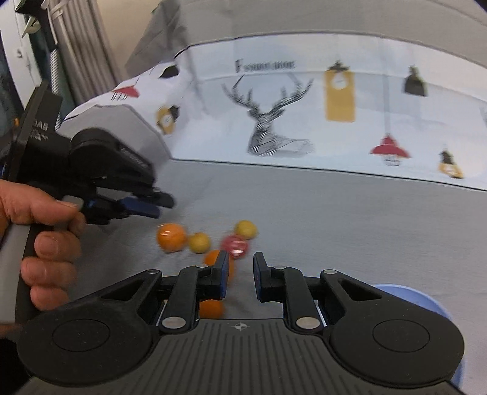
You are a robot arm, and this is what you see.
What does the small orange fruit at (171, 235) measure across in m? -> Around 0.040 m across.
